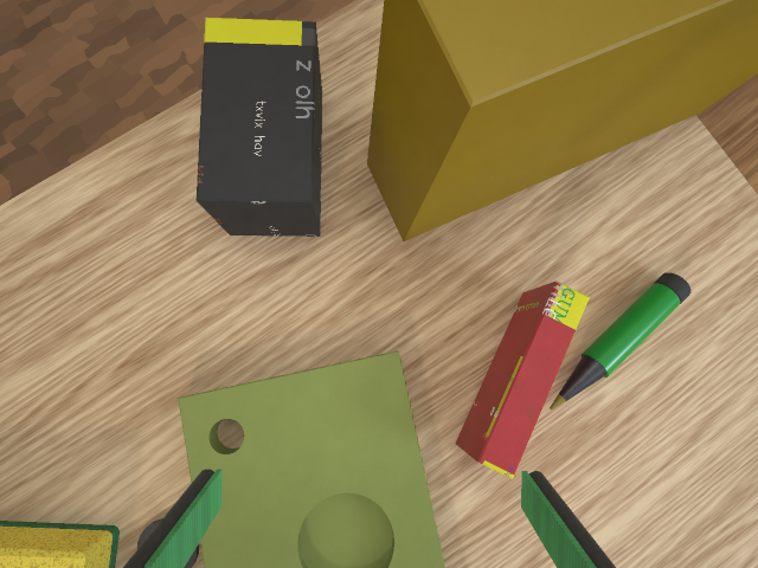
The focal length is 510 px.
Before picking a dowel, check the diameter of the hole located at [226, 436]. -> 0.6 inches
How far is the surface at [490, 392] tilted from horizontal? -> 90°
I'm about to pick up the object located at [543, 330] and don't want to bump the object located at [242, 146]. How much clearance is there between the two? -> 4.1 inches
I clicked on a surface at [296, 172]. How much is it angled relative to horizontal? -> 0°
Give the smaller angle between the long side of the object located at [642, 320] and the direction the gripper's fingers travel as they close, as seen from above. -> 43°
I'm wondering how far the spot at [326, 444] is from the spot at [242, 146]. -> 5.3 inches
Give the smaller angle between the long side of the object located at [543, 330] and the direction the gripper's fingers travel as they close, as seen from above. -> 64°
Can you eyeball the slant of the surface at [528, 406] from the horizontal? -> 0°
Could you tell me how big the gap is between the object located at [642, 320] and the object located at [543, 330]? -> 0.7 inches
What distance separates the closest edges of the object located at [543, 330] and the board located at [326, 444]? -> 0.7 inches
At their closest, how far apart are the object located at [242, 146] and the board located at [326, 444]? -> 2.5 inches
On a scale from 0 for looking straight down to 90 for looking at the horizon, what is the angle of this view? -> 9°
